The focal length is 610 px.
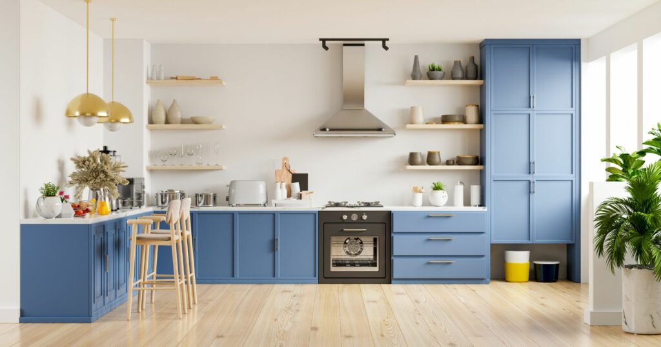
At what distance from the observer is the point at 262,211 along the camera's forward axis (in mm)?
6391

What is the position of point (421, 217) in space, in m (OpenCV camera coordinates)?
(0.96, 0.46, 6.39)

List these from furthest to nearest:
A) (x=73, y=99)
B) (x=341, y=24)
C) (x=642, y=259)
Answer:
(x=341, y=24) > (x=73, y=99) > (x=642, y=259)

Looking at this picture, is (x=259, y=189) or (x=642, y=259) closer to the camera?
(x=642, y=259)

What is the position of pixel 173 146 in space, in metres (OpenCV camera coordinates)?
(-1.79, -0.31, 6.92)

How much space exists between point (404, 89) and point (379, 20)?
1.26 metres

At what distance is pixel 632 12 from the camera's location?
5516 millimetres

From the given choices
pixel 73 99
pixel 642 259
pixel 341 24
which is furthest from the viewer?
pixel 341 24

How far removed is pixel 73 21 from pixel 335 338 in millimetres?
3819

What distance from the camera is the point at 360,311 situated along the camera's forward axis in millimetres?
5086

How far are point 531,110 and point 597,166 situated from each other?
946 mm

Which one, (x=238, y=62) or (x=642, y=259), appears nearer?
(x=642, y=259)

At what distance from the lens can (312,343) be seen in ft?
13.4

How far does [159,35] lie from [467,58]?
3392mm

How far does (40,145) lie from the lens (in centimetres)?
500

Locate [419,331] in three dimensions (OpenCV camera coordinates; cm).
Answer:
(65, 115, 443)

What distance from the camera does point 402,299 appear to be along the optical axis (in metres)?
5.59

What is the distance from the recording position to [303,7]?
17.4 ft

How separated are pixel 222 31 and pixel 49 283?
9.82 feet

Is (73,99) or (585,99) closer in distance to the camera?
(73,99)

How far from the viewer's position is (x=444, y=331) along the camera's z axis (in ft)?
14.4

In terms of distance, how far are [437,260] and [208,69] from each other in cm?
329

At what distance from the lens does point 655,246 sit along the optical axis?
4195 millimetres
